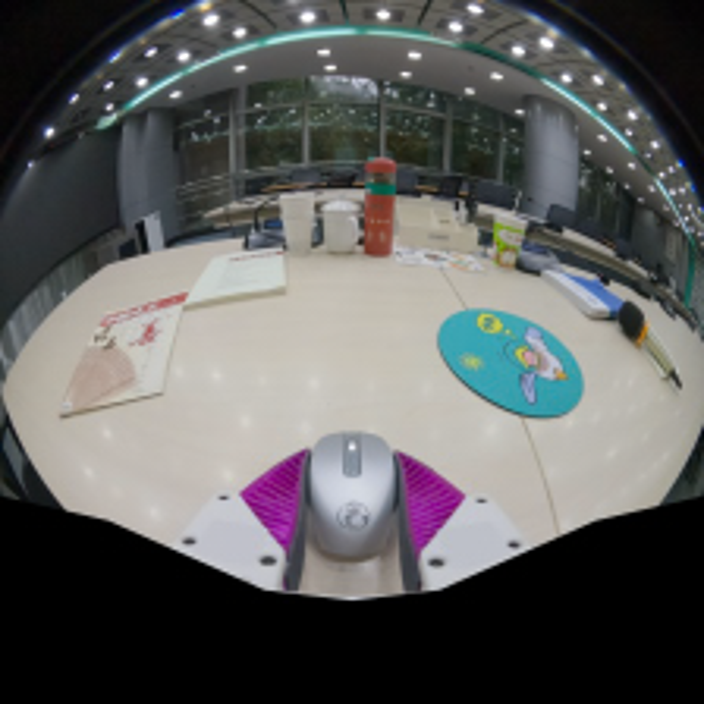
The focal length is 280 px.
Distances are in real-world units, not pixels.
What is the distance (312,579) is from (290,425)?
0.134 m

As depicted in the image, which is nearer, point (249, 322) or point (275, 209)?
point (249, 322)

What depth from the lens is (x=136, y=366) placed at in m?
0.278

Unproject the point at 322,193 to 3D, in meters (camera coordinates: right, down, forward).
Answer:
(-0.236, -1.231, 1.886)

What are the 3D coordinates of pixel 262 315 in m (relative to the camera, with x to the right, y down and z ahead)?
(-0.129, -0.051, 0.378)

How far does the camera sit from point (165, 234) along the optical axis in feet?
12.603

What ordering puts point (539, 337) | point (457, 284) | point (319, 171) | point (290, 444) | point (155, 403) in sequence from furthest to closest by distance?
point (319, 171)
point (457, 284)
point (539, 337)
point (155, 403)
point (290, 444)

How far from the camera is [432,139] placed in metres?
3.921

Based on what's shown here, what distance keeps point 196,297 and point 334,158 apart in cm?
510.8

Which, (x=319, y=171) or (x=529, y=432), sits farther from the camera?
(x=319, y=171)

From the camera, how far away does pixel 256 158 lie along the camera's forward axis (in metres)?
4.008

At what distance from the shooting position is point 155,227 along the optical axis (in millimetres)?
3126

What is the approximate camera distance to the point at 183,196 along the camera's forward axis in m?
3.999

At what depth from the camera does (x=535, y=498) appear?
162 mm

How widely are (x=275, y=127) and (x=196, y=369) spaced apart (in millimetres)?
5511

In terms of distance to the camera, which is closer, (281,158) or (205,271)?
(205,271)

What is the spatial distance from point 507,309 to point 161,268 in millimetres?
829

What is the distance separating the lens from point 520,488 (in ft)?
0.566

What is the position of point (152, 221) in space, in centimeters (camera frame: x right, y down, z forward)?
(-310.4, -201.1, 301.7)

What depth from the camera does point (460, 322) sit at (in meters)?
0.366

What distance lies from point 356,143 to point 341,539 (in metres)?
5.515

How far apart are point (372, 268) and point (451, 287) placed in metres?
0.158

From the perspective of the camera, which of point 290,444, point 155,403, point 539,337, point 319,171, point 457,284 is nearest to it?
point 290,444
